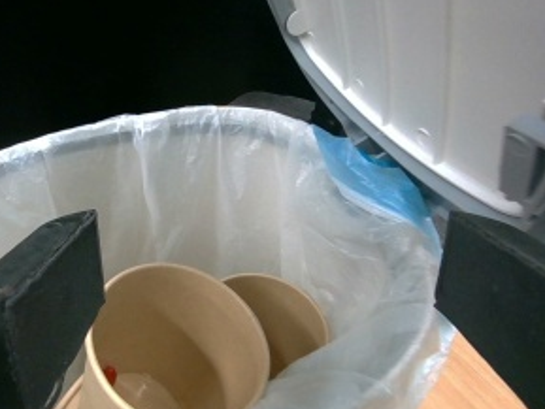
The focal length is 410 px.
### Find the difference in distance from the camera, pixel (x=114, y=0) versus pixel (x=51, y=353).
47in

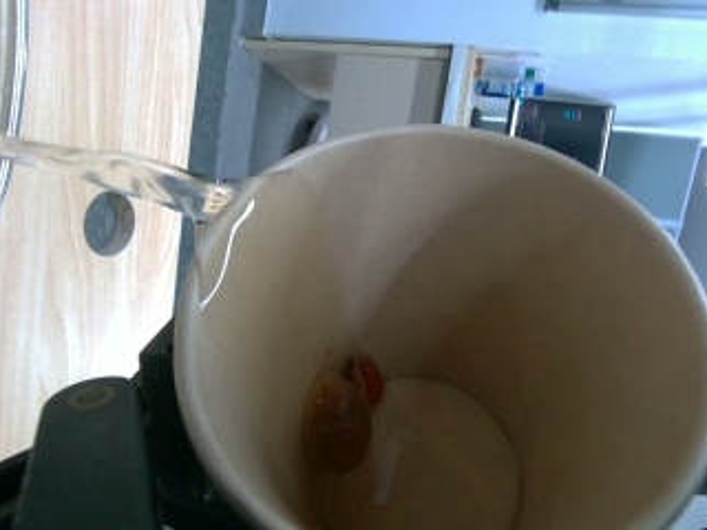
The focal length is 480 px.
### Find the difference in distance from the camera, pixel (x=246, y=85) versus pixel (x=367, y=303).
59in

